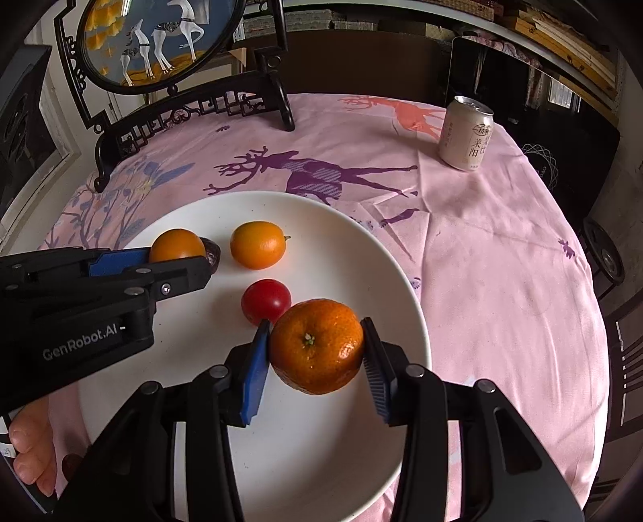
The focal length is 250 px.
Q1. With y measured upward from the image's bottom edge, is the y of the drink can at pixel x=467, y=127 greater than the y of the red tomato at pixel x=266, y=298?
A. yes
B. no
A1. A

Q2. Rebuilding this photo as paper cutout layers, should the orange at pixel x=316, y=350 be placed in front of the red tomato at pixel x=266, y=298?
A. yes
B. no
A2. A

Q3. A curtain drawn across the picture starting from the right side would cover which first, the drink can at pixel x=467, y=127 or the red tomato at pixel x=266, y=298?
A. the red tomato
B. the drink can
A3. B

Q4. If they were exactly equal in size, which would fill less of the frame: the orange at pixel x=316, y=350 or the red tomato at pixel x=266, y=298?
A. the orange
B. the red tomato
A4. B

